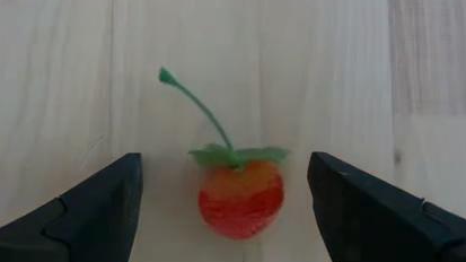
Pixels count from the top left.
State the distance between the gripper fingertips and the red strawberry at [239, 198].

approximately 1.4 centimetres

